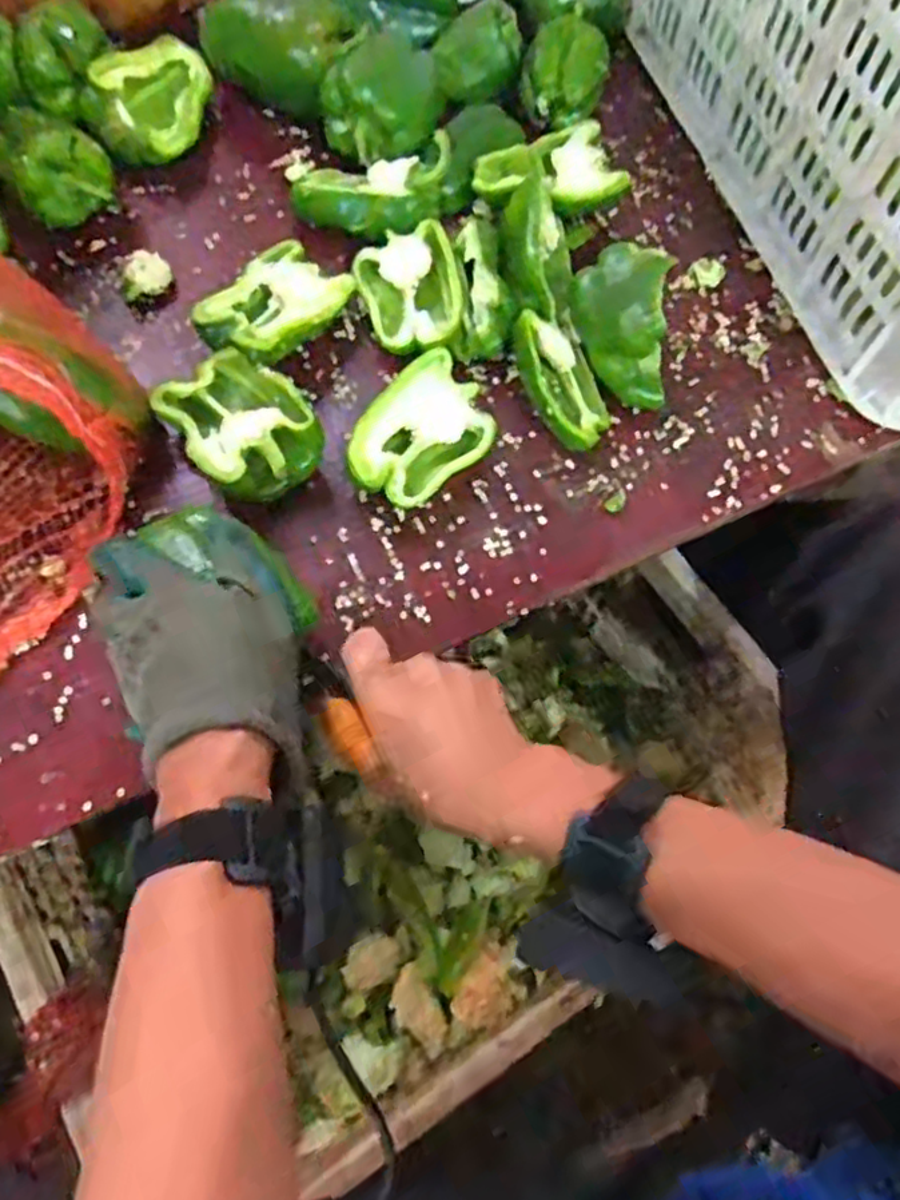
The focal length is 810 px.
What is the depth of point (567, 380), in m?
0.521
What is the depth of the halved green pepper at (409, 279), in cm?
56.7
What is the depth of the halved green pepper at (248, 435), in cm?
52.2
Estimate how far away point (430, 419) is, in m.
0.499
